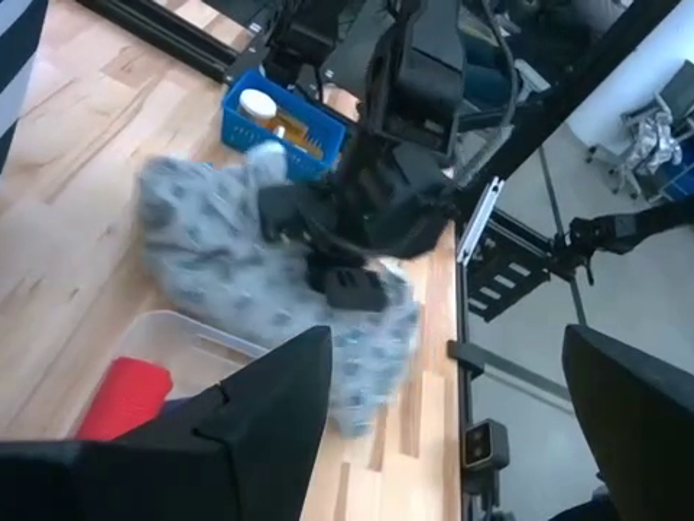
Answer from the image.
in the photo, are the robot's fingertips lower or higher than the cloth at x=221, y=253 lower
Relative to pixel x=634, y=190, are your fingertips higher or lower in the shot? lower
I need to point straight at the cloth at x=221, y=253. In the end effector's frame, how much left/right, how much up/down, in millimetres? 179 millimetres left, 76 millimetres down
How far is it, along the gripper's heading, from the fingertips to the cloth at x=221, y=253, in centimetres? around 29.5 centimetres
